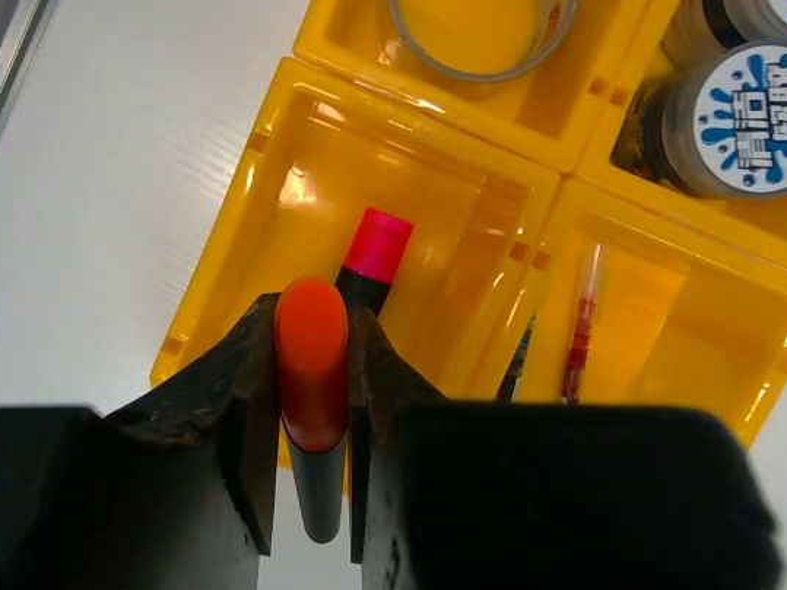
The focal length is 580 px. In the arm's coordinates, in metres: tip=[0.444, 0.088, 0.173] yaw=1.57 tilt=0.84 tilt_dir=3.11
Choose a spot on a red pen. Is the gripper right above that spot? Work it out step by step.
Red pen: at (576, 365)
Where the gripper would land: (316, 314)
Offset right in the picture ≈ 0.134 m
Offset up in the picture ≈ -0.050 m
Picture right, in the arm's axes = (cos(yaw), sin(yaw)) = (cos(1.57), sin(1.57)) = (0.001, 1.000)
Picture up, in the arm's axes = (-sin(yaw), cos(yaw)) = (-1.000, 0.001)
Move = offset right × picture right + offset up × picture up = 0.134 × (0.001, 1.000) + (-0.050) × (-1.000, 0.001) = (0.050, 0.134) m
New position = tip + move = (0.444, 0.088) + (0.050, 0.134) = (0.494, 0.222) m
Distance to move = √(0.050² + 0.134²) = 0.143 m
Lined up (within 0.02 m)? 0.143 ≥ 0.02, so no
